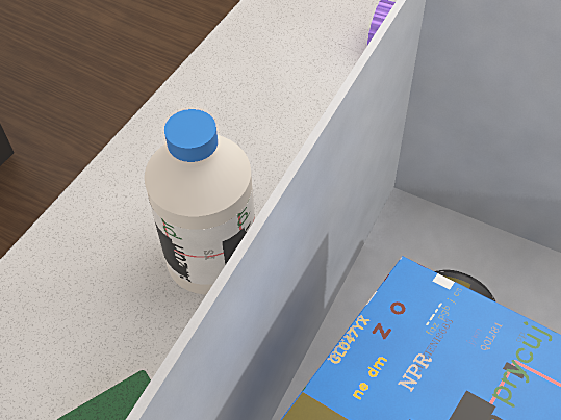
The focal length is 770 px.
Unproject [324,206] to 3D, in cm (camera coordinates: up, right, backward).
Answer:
(0.2, 2.3, -40.8)

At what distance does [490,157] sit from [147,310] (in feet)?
0.856

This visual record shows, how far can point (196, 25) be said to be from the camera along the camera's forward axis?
6.076 ft

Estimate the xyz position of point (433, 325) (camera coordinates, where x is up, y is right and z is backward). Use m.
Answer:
(-0.058, 0.076, -0.380)

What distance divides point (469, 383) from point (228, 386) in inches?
4.49

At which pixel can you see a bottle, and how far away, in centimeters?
[199,199], 46.8 centimeters

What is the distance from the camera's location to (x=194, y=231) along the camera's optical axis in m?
0.485

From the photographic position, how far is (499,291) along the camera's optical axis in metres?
0.545

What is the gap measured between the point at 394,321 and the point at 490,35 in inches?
7.16

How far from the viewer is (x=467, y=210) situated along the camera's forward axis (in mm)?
577

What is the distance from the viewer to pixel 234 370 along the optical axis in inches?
14.49

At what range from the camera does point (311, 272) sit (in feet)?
1.450

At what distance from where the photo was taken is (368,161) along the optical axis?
0.472 m

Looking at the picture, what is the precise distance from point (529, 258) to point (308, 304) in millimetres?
193

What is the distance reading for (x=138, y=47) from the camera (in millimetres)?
1811
